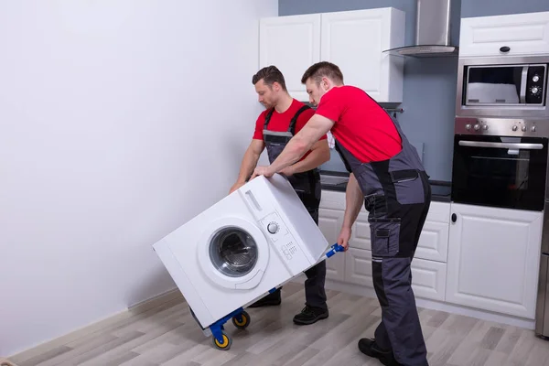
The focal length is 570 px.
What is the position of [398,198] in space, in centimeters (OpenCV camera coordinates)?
(57, 7, 261)

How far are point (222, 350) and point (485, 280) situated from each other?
5.45ft

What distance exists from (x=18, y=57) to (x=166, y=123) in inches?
42.3

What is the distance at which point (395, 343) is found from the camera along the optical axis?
8.84 feet

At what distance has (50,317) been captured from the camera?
308cm

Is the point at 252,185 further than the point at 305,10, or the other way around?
the point at 305,10

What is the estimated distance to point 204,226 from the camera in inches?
115

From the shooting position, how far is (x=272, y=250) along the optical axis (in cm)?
283

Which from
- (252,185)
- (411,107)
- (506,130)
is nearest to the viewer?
(252,185)

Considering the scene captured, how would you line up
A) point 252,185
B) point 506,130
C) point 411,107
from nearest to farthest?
point 252,185, point 506,130, point 411,107

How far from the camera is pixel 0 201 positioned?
109 inches

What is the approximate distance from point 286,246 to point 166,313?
1.23 meters

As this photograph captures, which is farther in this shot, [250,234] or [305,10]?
[305,10]

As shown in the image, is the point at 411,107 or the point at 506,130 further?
the point at 411,107

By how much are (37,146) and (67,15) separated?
0.71 m

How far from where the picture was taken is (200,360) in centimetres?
295

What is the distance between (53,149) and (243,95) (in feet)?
5.61

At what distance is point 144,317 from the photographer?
11.7 feet

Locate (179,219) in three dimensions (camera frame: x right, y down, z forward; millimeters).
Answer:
(-644, 246, 3865)

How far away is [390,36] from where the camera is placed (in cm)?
384

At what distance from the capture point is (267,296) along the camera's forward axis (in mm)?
3752

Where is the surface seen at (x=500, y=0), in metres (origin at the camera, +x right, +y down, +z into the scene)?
(1.47, -1.19, 3.71)

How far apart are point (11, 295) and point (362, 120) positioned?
6.36 ft
